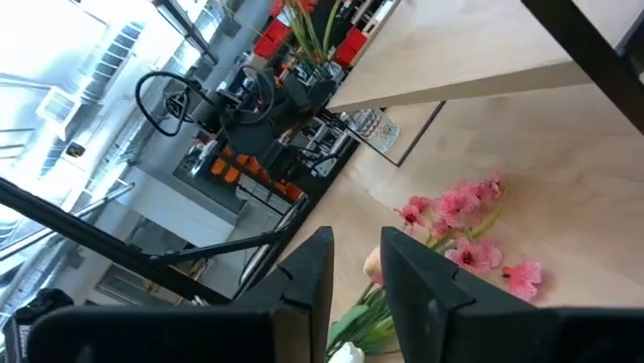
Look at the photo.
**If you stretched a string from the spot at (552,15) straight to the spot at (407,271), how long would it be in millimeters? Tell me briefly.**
The Euclidean distance from the spot at (552,15) to the spot at (407,271) measures 81 millimetres.

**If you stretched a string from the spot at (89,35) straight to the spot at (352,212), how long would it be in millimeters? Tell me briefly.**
The Euclidean distance from the spot at (89,35) to the spot at (352,212) measures 3935 millimetres.

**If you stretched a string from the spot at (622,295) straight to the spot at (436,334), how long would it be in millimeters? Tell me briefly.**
The Euclidean distance from the spot at (622,295) to the spot at (436,334) measures 198 millimetres.

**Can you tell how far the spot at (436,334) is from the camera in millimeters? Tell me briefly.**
The spot at (436,334) appears at a camera distance of 65 millimetres.

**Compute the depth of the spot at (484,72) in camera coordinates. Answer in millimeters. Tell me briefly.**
Looking through the camera, the spot at (484,72) is about 151 millimetres away.

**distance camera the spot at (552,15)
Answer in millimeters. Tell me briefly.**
In this image, the depth of the spot at (552,15) is roughly 89 millimetres.

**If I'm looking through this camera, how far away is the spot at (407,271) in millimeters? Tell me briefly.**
The distance between the lens and the spot at (407,271) is 79 millimetres.

